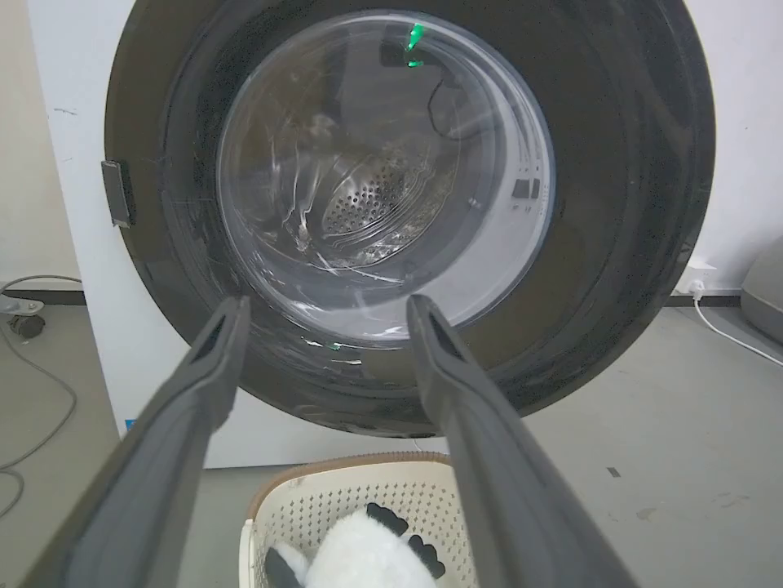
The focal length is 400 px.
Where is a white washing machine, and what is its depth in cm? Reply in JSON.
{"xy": [333, 156], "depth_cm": 45.6}
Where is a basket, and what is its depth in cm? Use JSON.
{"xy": [399, 480], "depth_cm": 53.9}
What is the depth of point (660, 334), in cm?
110.2
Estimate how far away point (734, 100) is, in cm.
95.8
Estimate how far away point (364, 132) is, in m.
0.446
